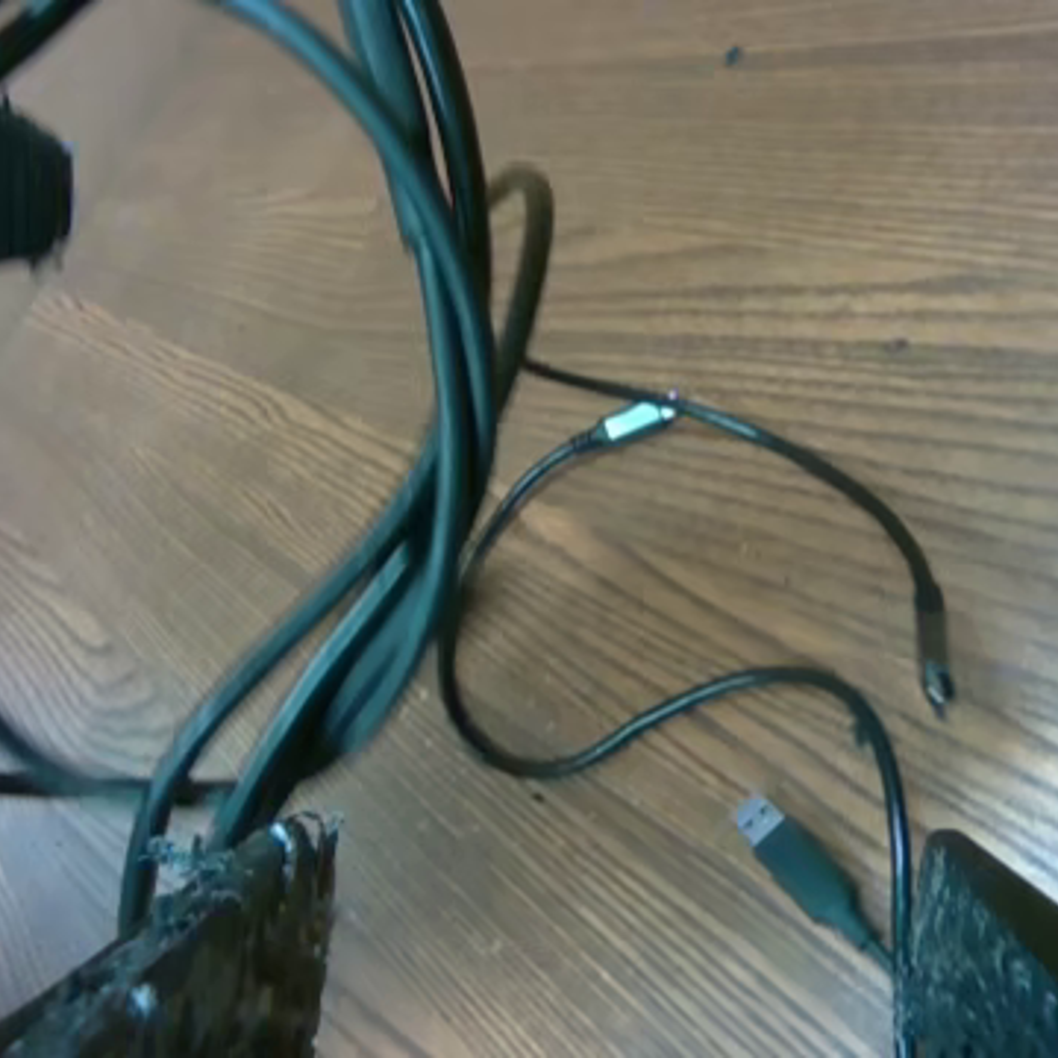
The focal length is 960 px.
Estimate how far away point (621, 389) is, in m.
0.362
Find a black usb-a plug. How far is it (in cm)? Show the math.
Pixel: (803, 868)
Endpoints: (742, 806), (883, 948)
Size in the image = √((883 − 742)² + (948 − 806)²) = 200 px
Physical size ≈ 5.0 cm
Depth = focal length × physical size / size in the image = 960 × 5.0 / 200 = 24.0 cm
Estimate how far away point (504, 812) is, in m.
0.314
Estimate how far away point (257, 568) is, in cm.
45.6
